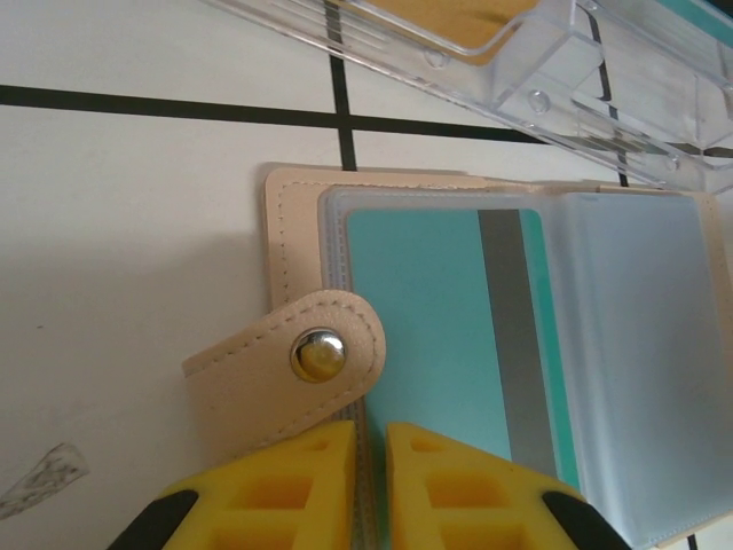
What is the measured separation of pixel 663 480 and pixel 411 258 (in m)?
0.098

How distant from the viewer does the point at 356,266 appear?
10.0cm

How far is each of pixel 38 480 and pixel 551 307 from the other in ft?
0.378

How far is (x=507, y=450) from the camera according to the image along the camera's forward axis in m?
0.107

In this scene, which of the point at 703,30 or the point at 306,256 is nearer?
the point at 306,256

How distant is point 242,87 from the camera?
0.335 feet

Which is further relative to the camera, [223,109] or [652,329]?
[652,329]

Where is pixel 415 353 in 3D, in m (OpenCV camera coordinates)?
(0.011, 0.016, 0.099)

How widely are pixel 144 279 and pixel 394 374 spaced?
54 millimetres

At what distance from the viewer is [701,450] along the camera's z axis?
5.32 inches

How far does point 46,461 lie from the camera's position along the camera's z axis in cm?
7.8

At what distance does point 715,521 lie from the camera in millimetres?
136

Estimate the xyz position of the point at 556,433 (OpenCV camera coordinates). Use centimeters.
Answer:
(4.8, 3.9, 11.3)

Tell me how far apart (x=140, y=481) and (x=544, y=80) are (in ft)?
0.490

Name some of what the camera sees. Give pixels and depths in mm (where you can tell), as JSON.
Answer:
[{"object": "teal credit card", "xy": [435, 332], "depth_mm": 101}, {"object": "orange-tan card", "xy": [435, 17]}, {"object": "snap strap", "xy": [318, 356], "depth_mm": 76}]

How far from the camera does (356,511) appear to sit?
90 mm

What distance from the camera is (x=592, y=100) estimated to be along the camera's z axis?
150 millimetres
